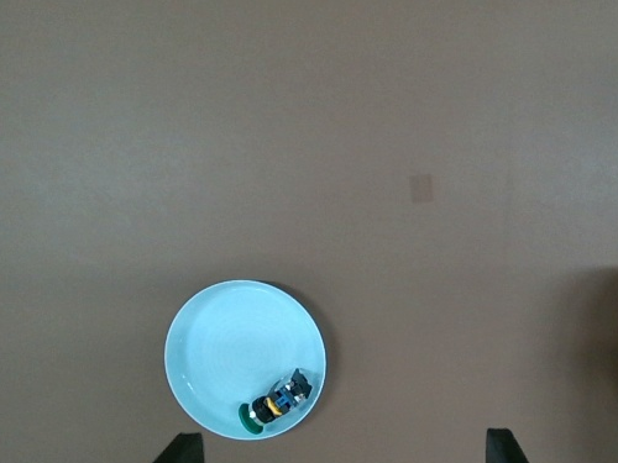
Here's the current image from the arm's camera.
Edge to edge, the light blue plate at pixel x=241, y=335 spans 7.2 in.
